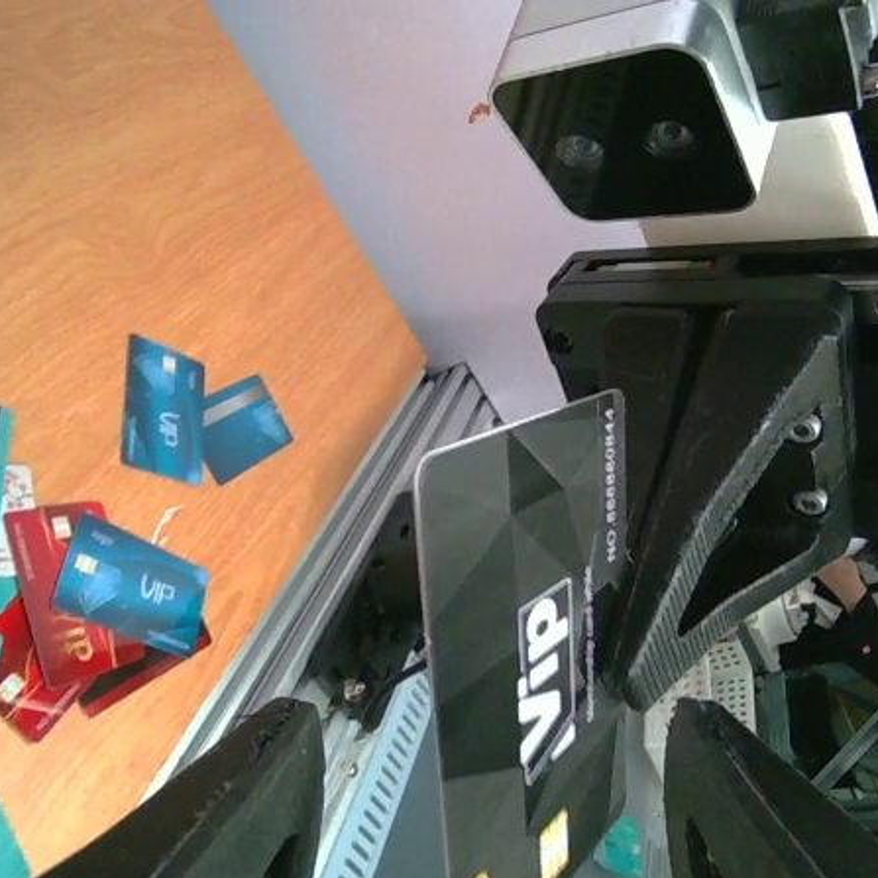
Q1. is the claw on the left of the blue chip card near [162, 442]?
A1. nope

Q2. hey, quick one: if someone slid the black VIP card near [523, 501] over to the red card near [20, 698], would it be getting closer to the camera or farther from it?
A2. farther

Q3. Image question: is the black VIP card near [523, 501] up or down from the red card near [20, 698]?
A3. up

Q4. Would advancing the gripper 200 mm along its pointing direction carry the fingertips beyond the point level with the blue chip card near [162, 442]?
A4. nope

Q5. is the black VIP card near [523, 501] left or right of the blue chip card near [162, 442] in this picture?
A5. right

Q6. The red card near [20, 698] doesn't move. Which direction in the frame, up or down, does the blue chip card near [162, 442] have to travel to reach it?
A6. down

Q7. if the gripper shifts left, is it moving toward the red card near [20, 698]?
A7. yep

